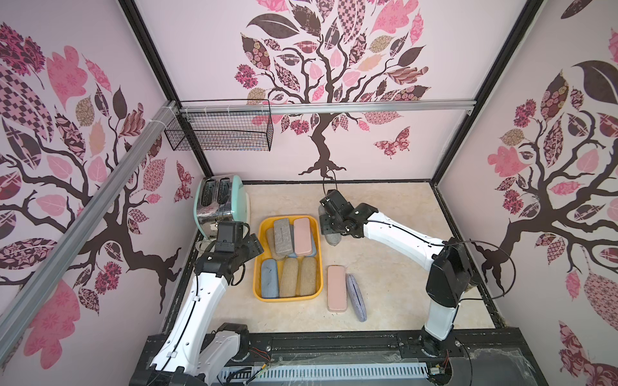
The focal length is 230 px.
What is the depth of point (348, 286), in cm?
85.2
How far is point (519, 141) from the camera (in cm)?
77.4
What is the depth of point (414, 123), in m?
1.047
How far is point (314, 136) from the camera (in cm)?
108.5
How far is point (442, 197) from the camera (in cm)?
123.7
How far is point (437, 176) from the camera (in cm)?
122.9
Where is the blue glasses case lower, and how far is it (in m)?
(292, 255), 0.927 m
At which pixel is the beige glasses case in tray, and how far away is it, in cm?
(307, 277), 86.8 cm
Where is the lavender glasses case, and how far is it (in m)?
(354, 292), 0.812 m
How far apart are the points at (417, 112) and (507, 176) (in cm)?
42.2
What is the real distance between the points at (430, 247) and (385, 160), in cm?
77.7
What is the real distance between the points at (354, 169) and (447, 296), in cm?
85.0
